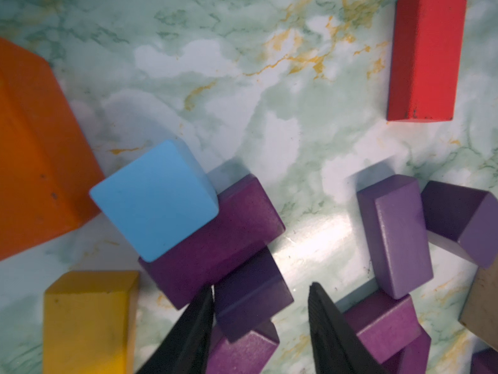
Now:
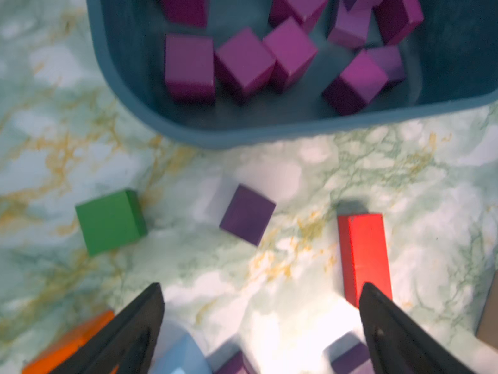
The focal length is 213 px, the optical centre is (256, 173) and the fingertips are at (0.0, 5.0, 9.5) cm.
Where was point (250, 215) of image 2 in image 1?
out of view
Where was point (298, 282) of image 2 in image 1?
[331, 84]
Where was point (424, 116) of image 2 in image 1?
out of view
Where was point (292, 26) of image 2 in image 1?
out of view
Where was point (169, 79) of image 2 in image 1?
out of view
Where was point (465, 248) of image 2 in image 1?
out of view
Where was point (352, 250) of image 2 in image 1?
[415, 53]
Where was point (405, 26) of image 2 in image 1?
out of view
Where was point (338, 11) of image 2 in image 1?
out of view
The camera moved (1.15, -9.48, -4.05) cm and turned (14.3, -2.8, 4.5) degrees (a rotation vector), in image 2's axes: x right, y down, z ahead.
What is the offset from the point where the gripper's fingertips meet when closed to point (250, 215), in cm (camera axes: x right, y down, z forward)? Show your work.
Match in image 1: out of view, so can't triangulate
Estimated depth ~ 14.3 cm
Right of the camera = (x - centre x) * depth / focal length = (250 - 256) * 14.3 / 213 = -0.4 cm
Down from the camera = (y - centre y) * depth / focal length = (215 - 173) * 14.3 / 213 = 2.8 cm
From the fingertips = (right, down, depth) - fingertips = (-0.4, 2.8, 14.3) - (0.0, 5.0, 9.5) = (-0.4, -2.2, 4.8) cm
Would the fingertips close on that exact spot? no
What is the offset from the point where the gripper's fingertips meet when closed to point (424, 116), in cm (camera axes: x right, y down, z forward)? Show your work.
Match in image 1: out of view, so can't triangulate
Estimated depth ~ 11.6 cm
Right of the camera ~ 9.1 cm
Down from the camera ~ -2.9 cm
From the fingertips = (right, down, depth) - fingertips = (9.1, -2.9, 11.6) - (0.0, 5.0, 9.5) = (9.1, -7.9, 2.1) cm
Would the fingertips close on that exact spot? no
